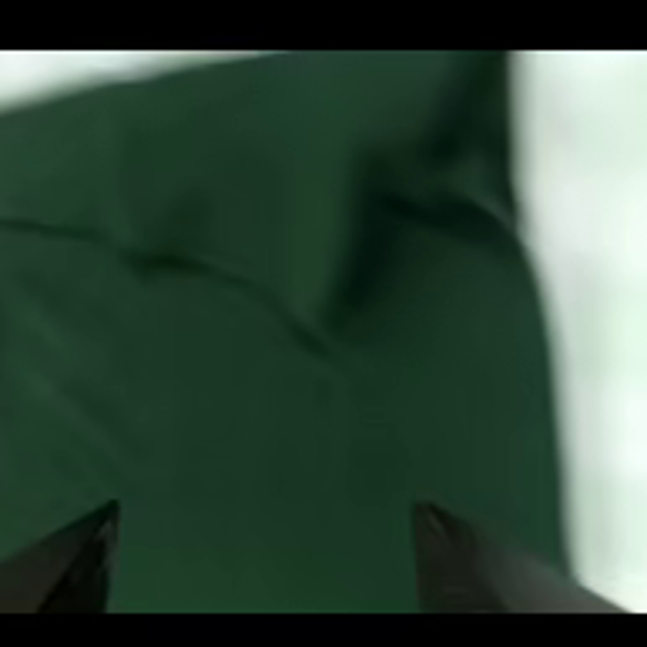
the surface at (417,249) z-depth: 13 inches
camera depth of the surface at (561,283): 12 inches
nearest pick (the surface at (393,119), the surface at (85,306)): The surface at (393,119)
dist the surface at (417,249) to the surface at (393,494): 4 inches
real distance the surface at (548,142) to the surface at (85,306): 9 inches
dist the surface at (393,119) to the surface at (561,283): 4 inches
